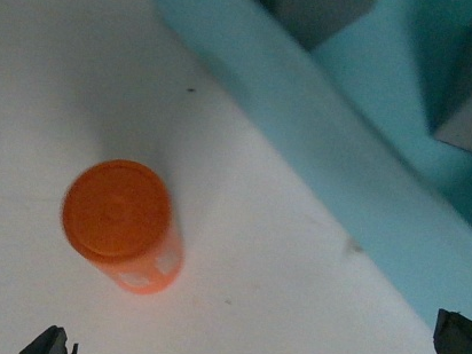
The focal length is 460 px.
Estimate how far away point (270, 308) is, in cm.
25.7
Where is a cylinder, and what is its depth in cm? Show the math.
Position in the image: (120, 223)
Opposite edges: (92, 263), (166, 188)
Size in the image = √((166 - 92)² + (263 - 188)²) = 105 px
Physical size ≈ 4.3 cm
Distance = focal length · physical size / size in the image = 460 · 4.3 / 105 = 18.8 cm
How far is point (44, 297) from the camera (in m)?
0.26
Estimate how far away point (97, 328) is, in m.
0.25
